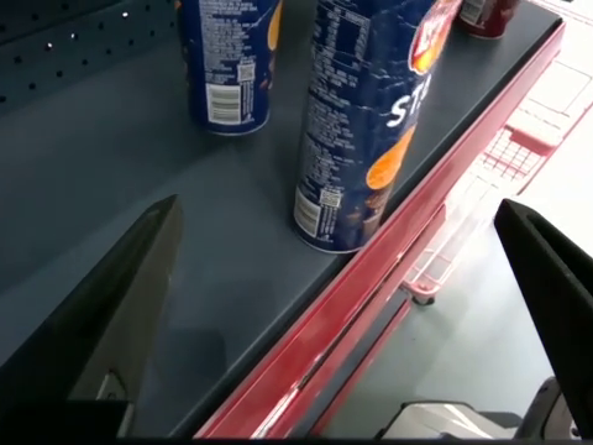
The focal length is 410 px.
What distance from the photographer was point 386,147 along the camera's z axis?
217 mm

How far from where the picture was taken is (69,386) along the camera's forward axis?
0.224 ft

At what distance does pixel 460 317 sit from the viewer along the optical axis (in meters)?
1.296

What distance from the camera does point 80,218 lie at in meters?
0.296

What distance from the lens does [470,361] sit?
4.004 feet

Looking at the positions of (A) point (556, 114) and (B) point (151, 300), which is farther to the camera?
(A) point (556, 114)

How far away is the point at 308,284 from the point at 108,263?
185 mm

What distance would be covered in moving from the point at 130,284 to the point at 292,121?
300 mm

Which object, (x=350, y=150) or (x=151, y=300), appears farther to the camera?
(x=350, y=150)

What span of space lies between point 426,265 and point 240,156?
105.0cm

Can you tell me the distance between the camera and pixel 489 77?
43.3 cm

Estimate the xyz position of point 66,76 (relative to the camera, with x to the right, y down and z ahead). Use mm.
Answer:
(-205, -131, 372)

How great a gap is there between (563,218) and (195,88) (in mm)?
1765

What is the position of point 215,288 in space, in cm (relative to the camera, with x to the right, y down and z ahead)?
(-5.2, 4.3, 26.6)

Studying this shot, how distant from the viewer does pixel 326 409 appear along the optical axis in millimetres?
1033

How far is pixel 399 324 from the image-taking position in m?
1.251

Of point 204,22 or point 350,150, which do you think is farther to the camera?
point 204,22
